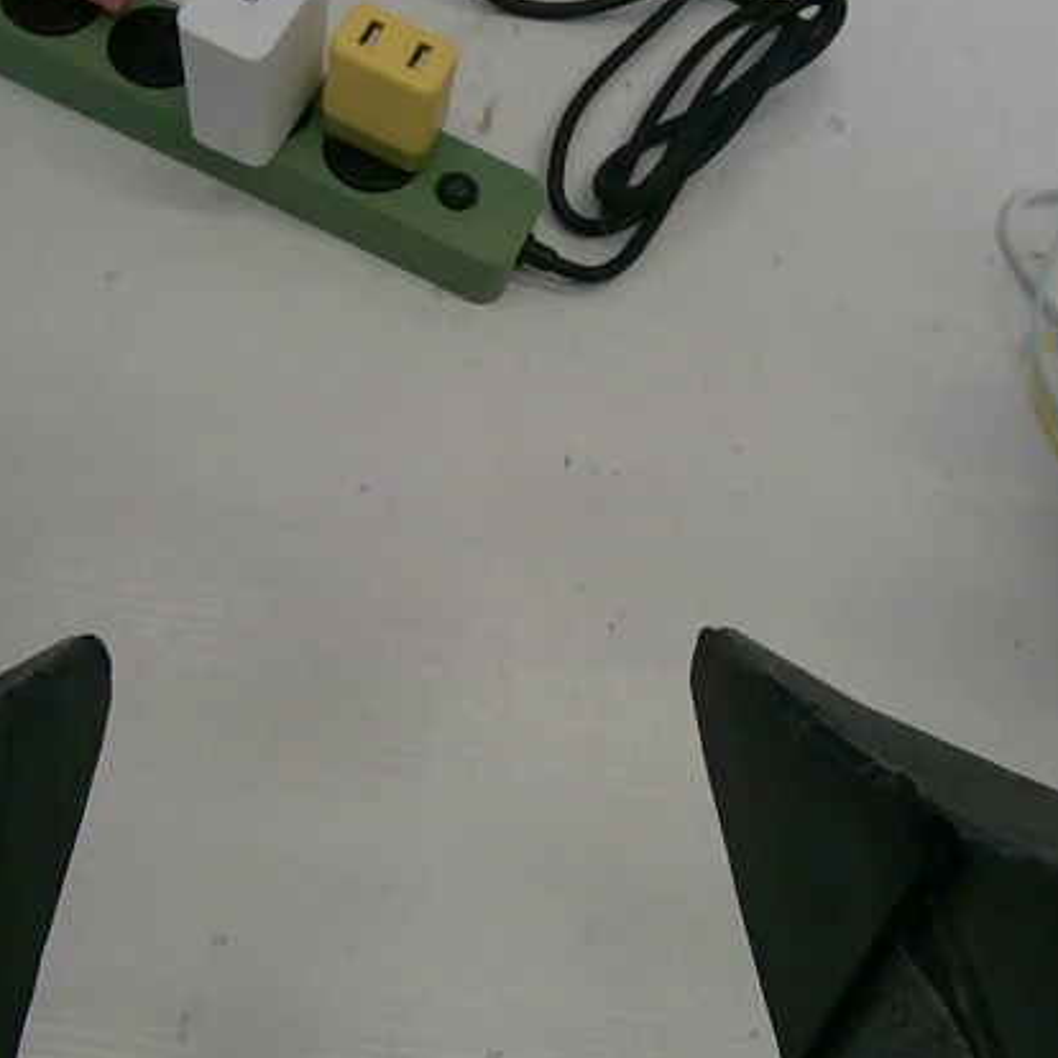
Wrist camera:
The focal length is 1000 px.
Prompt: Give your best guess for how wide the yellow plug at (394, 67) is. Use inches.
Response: approximately 1.7 inches

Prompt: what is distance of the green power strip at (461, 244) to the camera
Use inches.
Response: approximately 14.4 inches

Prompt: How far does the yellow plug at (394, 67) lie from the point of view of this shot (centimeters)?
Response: approximately 32.7 centimeters

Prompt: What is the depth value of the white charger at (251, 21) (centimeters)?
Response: approximately 31.1 centimeters

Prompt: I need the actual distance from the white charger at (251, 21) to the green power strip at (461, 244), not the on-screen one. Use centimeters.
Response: approximately 10.3 centimeters

